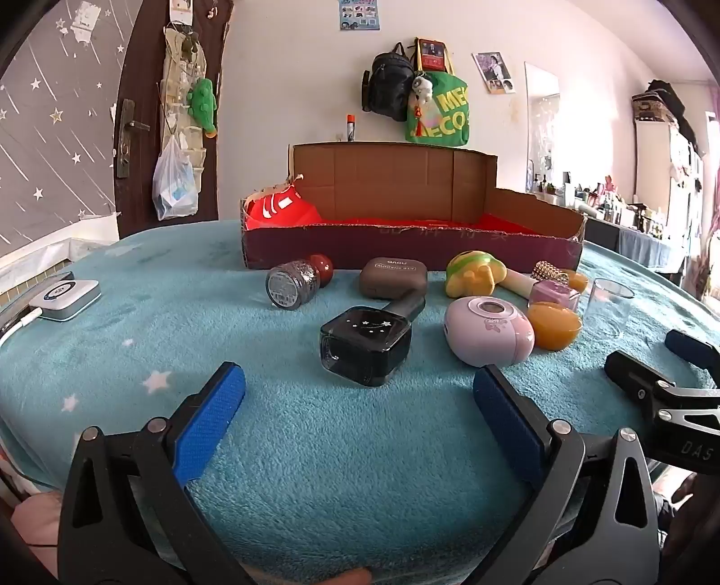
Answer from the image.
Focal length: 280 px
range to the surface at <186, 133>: 82.9 centimeters
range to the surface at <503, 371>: 11.5 centimeters
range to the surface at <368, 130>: 121.3 centimeters
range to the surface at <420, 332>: 15.0 centimeters
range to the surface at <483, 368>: 9.8 centimeters
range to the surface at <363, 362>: 10.8 centimeters
